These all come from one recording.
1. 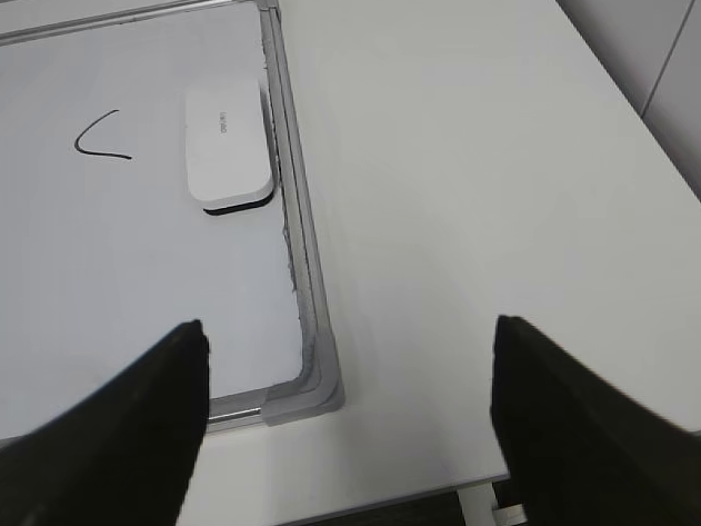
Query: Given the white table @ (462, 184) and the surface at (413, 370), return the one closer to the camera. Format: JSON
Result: {"value": "surface at (413, 370)"}
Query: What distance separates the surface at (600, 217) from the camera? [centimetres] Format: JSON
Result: {"value_cm": 38.7}
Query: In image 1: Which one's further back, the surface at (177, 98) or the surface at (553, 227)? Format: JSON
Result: {"value": "surface at (177, 98)"}
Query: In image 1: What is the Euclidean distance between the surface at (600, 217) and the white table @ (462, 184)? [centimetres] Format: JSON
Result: {"value_cm": 9.9}
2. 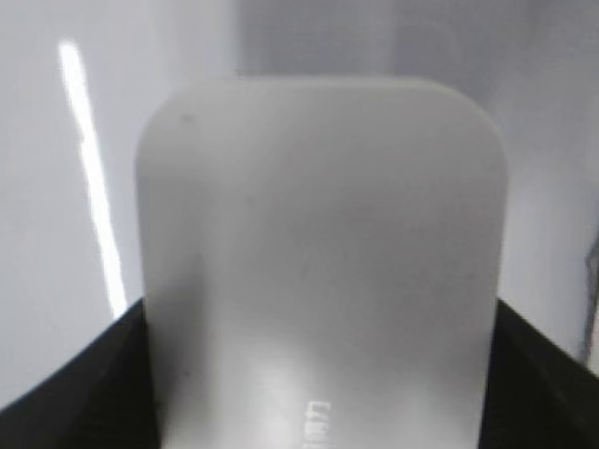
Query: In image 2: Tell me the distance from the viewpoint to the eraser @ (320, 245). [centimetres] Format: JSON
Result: {"value_cm": 9.6}
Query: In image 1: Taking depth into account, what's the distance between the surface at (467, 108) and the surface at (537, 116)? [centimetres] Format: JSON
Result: {"value_cm": 5.7}
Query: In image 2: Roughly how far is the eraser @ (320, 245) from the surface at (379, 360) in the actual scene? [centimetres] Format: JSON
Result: {"value_cm": 2.3}
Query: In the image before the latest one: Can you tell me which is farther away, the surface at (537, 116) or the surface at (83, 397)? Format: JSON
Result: {"value": "surface at (537, 116)"}
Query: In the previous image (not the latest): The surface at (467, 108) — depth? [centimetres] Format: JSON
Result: {"value_cm": 45.5}
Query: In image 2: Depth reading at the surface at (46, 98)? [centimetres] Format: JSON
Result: {"value_cm": 19.1}
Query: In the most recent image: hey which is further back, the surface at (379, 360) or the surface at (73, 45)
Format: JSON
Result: {"value": "surface at (73, 45)"}
